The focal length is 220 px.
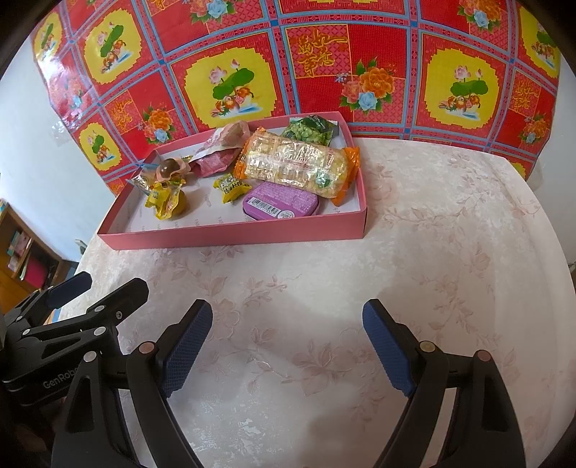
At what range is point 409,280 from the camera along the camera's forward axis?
0.143 metres

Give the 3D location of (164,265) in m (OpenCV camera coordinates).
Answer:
(-0.118, 0.024, 0.187)

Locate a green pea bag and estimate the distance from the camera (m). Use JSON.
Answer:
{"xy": [309, 131], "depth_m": 0.215}

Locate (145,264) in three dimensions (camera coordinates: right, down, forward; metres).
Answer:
(-0.147, 0.024, 0.193)

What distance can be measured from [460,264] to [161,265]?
266 mm

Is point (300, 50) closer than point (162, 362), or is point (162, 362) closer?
point (162, 362)

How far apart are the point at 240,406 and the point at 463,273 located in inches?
7.57

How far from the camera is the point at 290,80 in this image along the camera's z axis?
0.690 feet

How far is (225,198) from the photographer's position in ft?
0.690

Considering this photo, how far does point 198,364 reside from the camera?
0.451 feet

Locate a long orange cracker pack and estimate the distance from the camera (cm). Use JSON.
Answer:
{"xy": [295, 164], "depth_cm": 18.0}

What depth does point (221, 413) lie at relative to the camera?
11.4 centimetres

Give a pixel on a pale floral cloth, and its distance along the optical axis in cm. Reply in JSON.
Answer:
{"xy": [432, 234], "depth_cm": 15.9}

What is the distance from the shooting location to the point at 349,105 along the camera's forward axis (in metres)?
0.228

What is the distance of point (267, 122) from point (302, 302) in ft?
0.755

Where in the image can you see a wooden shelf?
(31, 234)

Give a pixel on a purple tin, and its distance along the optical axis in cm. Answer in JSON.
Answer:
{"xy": [281, 204], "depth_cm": 17.9}

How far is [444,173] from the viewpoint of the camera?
0.638 ft

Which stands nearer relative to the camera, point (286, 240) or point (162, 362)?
point (162, 362)

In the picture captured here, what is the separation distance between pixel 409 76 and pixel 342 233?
0.688 ft

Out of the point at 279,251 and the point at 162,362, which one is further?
the point at 279,251

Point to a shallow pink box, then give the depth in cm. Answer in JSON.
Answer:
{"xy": [230, 234], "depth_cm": 17.1}

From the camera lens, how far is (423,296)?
0.134 metres
